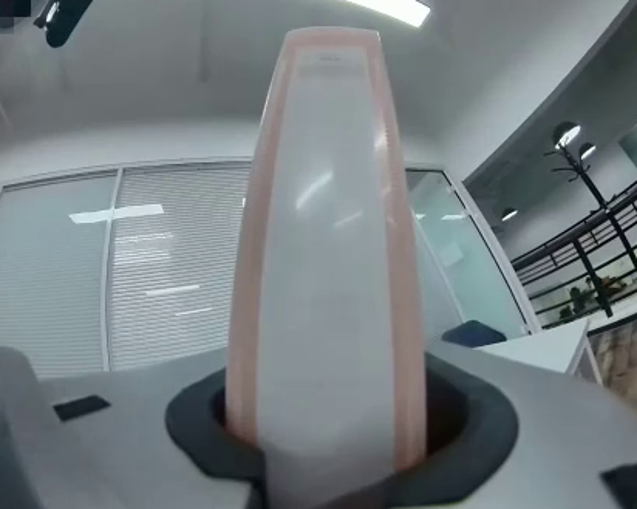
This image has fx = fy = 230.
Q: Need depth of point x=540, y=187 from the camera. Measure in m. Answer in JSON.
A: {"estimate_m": 3.5}
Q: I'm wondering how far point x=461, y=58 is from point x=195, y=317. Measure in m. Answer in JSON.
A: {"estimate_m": 3.5}
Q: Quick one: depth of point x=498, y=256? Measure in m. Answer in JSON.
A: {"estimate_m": 2.1}
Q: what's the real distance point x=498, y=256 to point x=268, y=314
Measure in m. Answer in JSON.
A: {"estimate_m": 2.7}
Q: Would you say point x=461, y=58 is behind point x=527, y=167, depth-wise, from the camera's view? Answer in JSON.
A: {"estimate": false}
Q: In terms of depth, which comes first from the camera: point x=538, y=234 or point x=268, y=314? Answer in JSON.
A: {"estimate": "point x=268, y=314"}
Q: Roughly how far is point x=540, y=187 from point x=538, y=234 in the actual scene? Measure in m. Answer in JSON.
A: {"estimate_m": 1.0}
